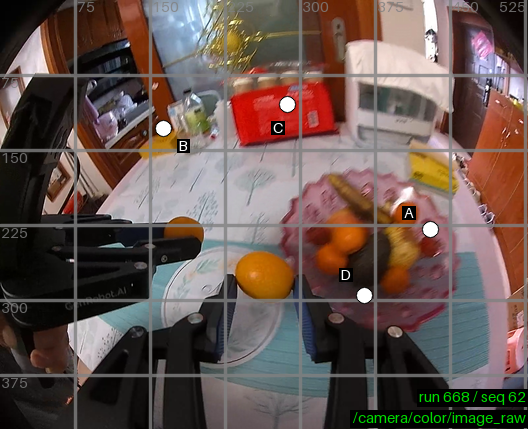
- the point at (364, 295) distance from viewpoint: 0.238 m
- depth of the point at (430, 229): 0.246 m
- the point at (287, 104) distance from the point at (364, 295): 0.485 m
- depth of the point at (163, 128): 0.761 m
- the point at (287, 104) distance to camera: 0.468 m
